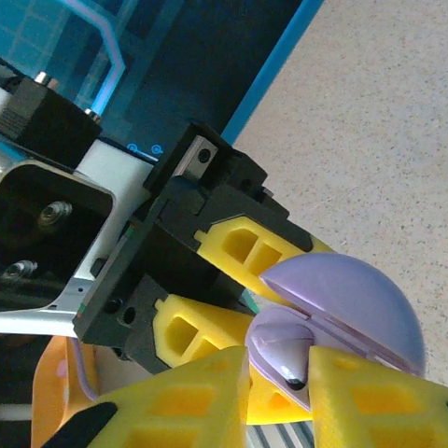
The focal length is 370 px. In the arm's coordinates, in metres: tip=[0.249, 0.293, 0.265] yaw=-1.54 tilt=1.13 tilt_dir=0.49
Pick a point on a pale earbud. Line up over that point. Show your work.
Pale earbud: pixel (283, 343)
Going straight down, the gripper lands at: (286, 364)
Gap right in the image: about 0.000 m
Gap up in the image: about 0.005 m
Image right, in the arm's axes = (cos(yaw), sin(yaw)) = (cos(-1.54), sin(-1.54)) = (0.031, -1.000)
Image up, in the arm's axes = (-sin(yaw), cos(yaw)) = (1.000, 0.031)
Move = gap right * image right + gap up * image up = 0.000 * (0.031, -1.000) + 0.005 * (1.000, 0.031) = (0.005, 0.000) m
Goal = tip + move = (0.249, 0.293) + (0.005, 0.000) = (0.254, 0.293) m
Length of the move = sqrt(0.005^2 + 0.000^2) = 0.005 m
Lined up already (within 0.02 m)? 0.005 < 0.02, so yes
